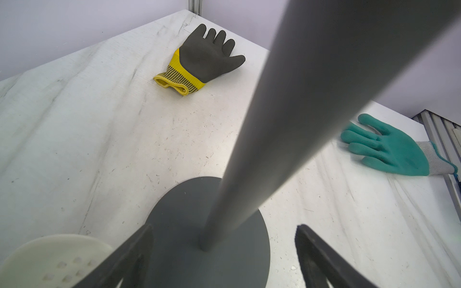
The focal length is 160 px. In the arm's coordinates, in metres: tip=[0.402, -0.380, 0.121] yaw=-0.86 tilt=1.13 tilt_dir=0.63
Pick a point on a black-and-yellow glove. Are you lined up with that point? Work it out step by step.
Black-and-yellow glove: at (206, 57)
Going straight down, the gripper lands at: (213, 250)
Gap right in the picture ≈ -0.030 m
Gap up in the picture ≈ 0.302 m
Picture right, in the arm's axes = (cos(yaw), sin(yaw)) = (cos(-0.86), sin(-0.86)) = (0.652, -0.758)
Picture up, in the arm's axes = (-sin(yaw), cos(yaw)) = (0.758, 0.652)
Move = gap right × picture right + gap up × picture up = -0.030 × (0.652, -0.758) + 0.302 × (0.758, 0.652) = (0.209, 0.220) m
Target = tip + move = (0.402, -0.380) + (0.209, 0.220) = (0.611, -0.160) m
Distance to move = √(0.209² + 0.220²) = 0.303 m
Lined up (within 0.02 m)? 0.303 ≥ 0.02, so no
